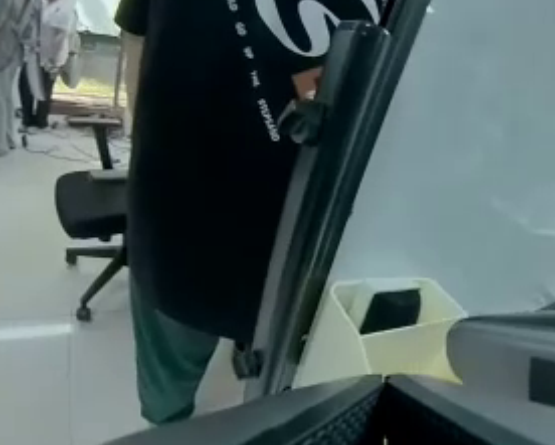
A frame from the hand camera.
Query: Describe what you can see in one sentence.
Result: A person in a dark printed top and green bottoms stands behind a slanted dark post in a bright room, with an office chair to the left and an open pale yellow container at the lower right.
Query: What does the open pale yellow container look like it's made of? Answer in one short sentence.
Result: It looks like it's made of plastic.
Query: how far away is the spot near (393, 305) from the camera in this shot
No need to be exact.
Result: 23 cm
Query: How far is the spot at pixel (270, 71) from the spot near (393, 305)? No need to be exact.
Result: 30 cm
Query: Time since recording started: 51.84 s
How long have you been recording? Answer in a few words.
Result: 51.84 seconds.
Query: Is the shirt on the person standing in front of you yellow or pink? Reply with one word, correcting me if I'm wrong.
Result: Black.
